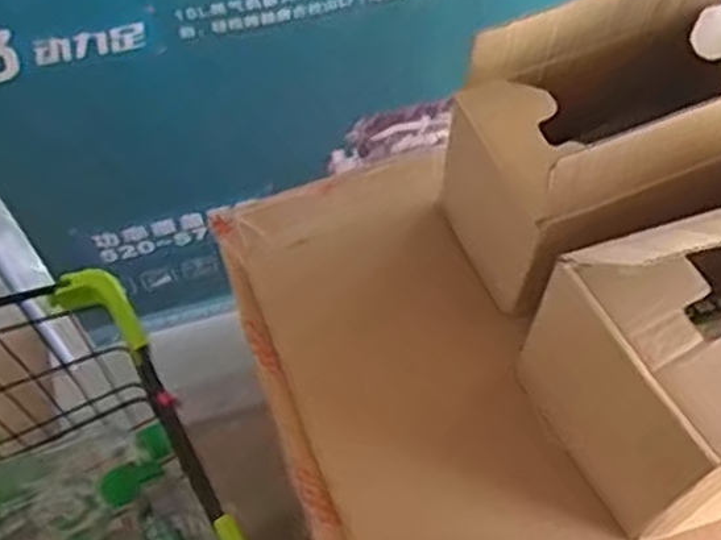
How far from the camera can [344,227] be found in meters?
0.656

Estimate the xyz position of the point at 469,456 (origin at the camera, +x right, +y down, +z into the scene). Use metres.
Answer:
(0.070, 0.119, 0.586)

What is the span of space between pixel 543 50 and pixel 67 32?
0.508m

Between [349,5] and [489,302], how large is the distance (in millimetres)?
424

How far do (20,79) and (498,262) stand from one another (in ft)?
1.836

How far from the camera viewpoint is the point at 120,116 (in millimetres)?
1009

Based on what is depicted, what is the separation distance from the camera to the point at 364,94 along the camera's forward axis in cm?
106.3

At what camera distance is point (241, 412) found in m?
1.398

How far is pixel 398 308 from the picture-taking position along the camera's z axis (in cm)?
63.9

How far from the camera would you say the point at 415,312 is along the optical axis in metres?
0.638

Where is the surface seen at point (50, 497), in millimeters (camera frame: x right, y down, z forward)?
(-266, 196, 813)

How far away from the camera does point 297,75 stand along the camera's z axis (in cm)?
101.0

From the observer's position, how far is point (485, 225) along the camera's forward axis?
2.033 feet

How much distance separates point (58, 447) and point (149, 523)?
16.1 cm

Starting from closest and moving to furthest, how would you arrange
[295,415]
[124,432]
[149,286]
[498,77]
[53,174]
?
[498,77]
[295,415]
[124,432]
[53,174]
[149,286]

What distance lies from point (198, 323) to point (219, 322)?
0.101ft

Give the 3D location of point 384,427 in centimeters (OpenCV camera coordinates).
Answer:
(1.6, 10.2, 59.9)

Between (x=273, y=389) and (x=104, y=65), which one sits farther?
(x=104, y=65)

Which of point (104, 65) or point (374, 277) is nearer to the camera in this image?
point (374, 277)

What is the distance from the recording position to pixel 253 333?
62.8cm

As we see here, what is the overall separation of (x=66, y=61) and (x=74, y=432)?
1.177 feet

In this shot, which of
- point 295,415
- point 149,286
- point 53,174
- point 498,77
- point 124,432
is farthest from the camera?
point 149,286

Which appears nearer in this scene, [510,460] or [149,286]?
[510,460]
